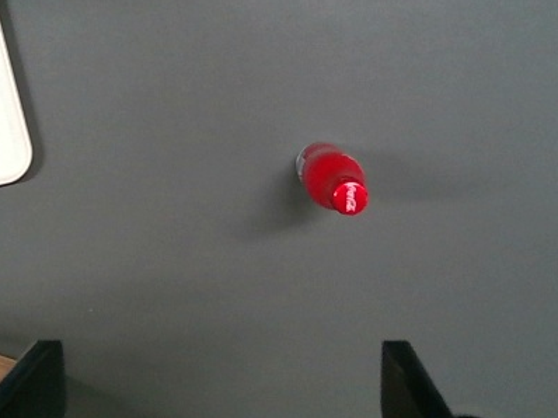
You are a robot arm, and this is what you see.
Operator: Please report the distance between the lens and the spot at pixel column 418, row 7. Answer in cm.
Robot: 57 cm.
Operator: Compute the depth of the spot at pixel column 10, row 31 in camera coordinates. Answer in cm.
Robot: 54 cm.
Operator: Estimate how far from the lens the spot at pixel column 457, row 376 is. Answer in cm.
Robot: 66 cm.
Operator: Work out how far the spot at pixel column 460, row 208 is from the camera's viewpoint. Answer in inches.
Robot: 24 in.
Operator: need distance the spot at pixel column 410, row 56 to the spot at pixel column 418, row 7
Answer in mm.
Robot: 52 mm.
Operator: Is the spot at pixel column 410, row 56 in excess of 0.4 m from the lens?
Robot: Yep.
